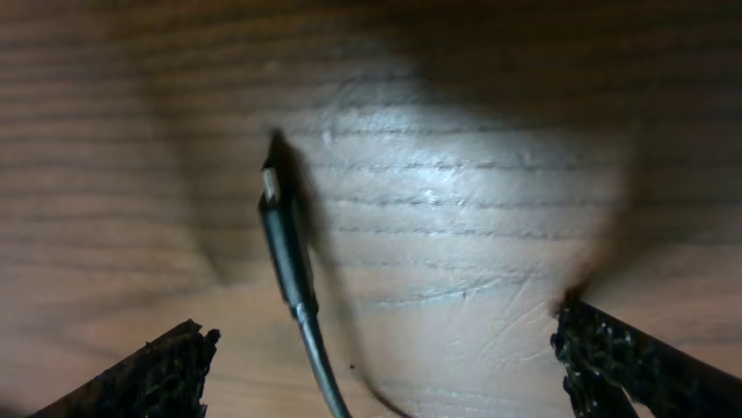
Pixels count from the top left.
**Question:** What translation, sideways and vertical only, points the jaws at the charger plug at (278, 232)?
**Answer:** Correction is 0.6 inches left and 1.5 inches up.

